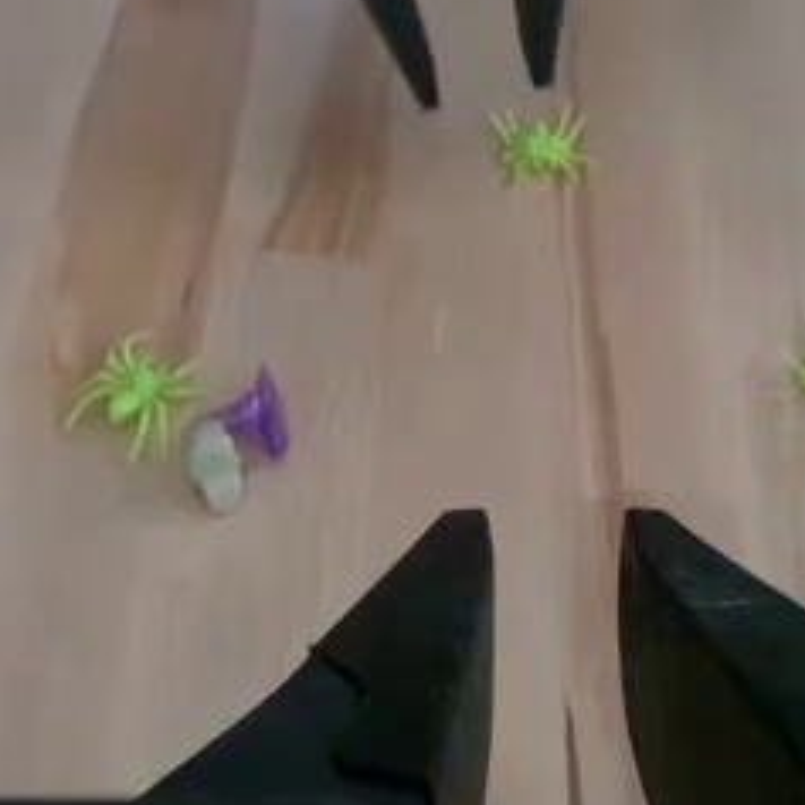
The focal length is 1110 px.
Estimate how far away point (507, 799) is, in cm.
22.0
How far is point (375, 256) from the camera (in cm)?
29.2
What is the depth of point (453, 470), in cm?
26.0
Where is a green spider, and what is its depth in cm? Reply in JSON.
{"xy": [144, 392], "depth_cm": 25.9}
